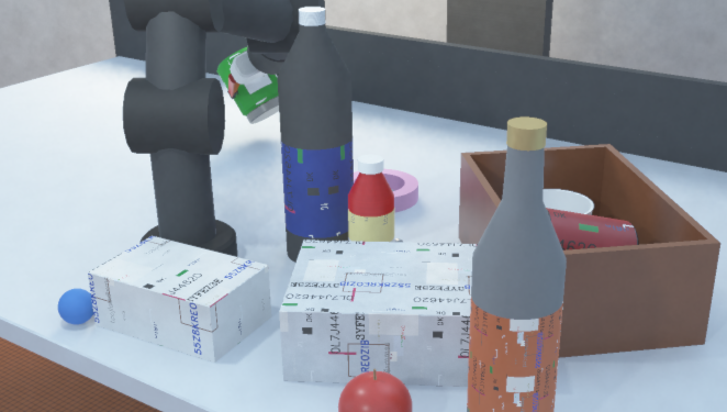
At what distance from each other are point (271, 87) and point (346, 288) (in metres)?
0.69

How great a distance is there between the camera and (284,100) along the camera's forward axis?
105.9 centimetres

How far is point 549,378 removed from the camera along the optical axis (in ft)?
2.45

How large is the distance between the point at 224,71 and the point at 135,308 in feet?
2.14

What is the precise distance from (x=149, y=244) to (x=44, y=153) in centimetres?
57.6

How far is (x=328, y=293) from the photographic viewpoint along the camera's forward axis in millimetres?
899

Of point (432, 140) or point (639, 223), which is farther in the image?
point (432, 140)

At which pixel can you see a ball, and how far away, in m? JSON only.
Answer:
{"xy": [76, 305], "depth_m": 0.989}

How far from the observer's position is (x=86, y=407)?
2214 millimetres

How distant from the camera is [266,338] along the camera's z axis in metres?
0.98

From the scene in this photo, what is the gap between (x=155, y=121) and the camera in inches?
40.66

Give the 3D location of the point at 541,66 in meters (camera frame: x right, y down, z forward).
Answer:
(0.302, -0.236, 1.518)

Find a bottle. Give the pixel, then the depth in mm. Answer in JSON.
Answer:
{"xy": [315, 135], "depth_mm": 1059}

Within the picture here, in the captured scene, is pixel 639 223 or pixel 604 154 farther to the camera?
pixel 604 154

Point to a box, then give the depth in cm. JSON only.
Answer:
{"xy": [378, 312], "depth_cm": 86.4}

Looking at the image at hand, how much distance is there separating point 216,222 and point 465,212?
0.32 metres

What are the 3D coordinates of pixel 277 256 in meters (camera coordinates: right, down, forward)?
(-0.110, 0.065, 1.157)

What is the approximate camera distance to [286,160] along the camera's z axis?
1.09 metres

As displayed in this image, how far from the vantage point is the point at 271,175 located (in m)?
1.42
